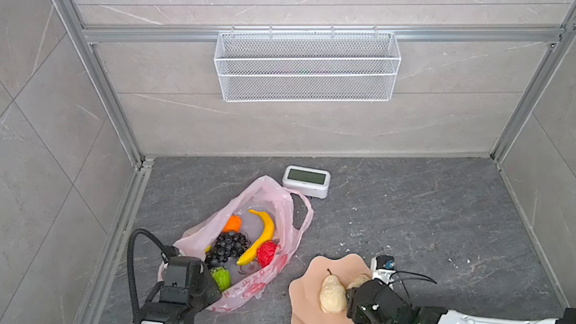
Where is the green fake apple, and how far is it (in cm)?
(222, 277), 89.5 cm
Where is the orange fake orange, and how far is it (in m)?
(234, 224), 1.006 m
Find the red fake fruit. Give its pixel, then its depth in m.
(264, 251), 0.933 m
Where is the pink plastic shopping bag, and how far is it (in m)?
(289, 214), 0.949 m
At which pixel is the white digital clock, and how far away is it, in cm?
(313, 183), 110.1 cm
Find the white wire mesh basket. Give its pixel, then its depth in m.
(272, 70), 1.026 m
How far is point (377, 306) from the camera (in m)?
0.66
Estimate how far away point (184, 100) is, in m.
1.11
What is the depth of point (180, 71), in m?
1.04
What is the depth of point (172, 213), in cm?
109.2
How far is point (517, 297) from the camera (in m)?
0.93
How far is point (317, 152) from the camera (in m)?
1.27
